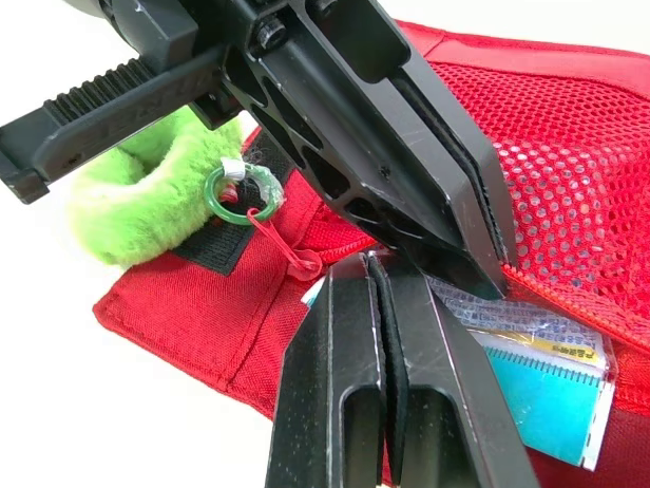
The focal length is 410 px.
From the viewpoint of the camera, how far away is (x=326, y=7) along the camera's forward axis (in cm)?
8.8

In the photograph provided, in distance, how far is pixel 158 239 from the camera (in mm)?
141

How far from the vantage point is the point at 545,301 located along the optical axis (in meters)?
0.091

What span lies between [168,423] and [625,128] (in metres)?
0.169

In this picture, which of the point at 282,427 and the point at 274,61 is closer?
the point at 282,427

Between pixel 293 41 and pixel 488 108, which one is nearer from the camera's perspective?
pixel 293 41

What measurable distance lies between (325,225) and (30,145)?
8.8 cm

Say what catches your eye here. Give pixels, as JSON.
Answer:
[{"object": "small green ring", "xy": [228, 196]}]

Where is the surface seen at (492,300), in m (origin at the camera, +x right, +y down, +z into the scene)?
(0.041, 0.014, 0.099)

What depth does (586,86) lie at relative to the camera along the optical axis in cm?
15.5

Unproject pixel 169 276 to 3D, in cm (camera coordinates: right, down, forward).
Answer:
(-5.5, 1.1, 14.3)

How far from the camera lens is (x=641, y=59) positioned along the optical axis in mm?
168

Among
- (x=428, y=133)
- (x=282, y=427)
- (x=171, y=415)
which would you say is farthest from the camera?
(x=171, y=415)

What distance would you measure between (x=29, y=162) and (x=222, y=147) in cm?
7.5

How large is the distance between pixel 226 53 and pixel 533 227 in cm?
8.7

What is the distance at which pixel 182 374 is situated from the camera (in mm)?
123

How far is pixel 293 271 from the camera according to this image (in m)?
0.136

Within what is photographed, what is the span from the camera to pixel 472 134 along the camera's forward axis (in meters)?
0.085
